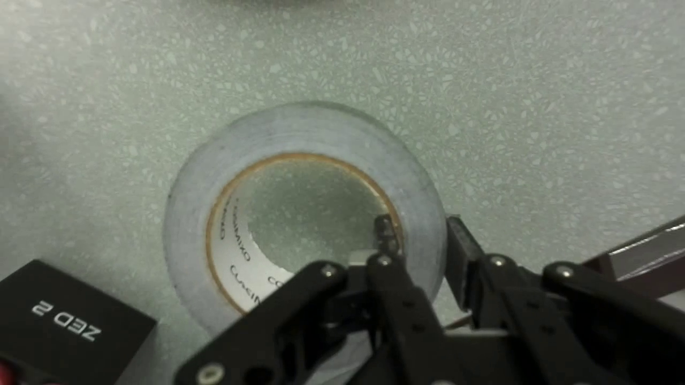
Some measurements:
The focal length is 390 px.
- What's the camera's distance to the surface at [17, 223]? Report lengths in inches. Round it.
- I'd say 11 inches.
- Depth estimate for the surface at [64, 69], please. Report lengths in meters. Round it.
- I'd say 0.25 meters.
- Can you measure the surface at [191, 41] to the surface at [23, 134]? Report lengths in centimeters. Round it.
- Just about 13 centimeters.
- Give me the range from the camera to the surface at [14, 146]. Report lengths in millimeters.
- About 265 millimeters from the camera.
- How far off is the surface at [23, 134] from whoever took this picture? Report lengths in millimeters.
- Maybe 262 millimeters.
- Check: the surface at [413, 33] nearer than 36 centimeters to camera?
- Yes
